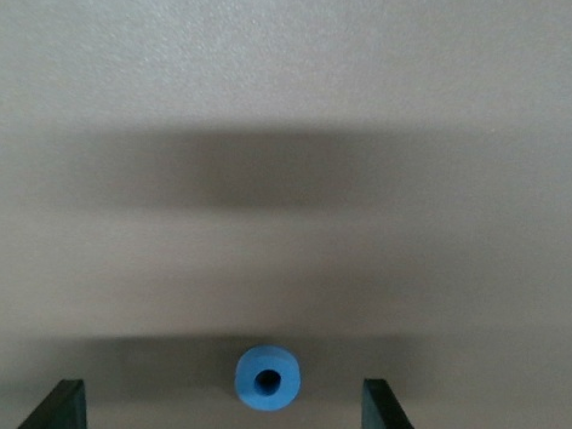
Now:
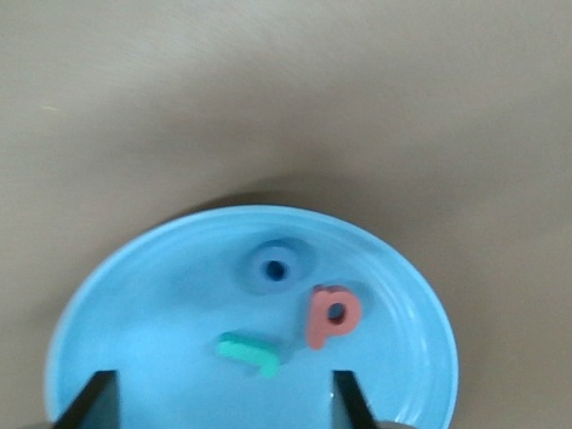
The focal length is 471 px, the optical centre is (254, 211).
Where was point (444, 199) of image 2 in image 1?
out of view
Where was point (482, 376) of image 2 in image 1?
out of view
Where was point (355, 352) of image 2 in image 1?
out of view
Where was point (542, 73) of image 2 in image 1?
out of view
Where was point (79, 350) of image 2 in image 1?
out of view
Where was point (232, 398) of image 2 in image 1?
out of view
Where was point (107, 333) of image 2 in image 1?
out of view
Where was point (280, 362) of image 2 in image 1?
out of view
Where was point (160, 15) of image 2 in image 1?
out of view
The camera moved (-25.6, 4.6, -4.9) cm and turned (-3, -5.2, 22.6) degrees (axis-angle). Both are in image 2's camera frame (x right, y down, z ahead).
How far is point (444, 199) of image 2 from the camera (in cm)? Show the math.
Same point in image 1: out of view, so can't triangulate
Depth by eye: about 22.9 cm
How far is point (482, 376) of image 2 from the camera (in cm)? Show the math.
Same point in image 1: out of view, so can't triangulate
Depth by eye: about 25.8 cm
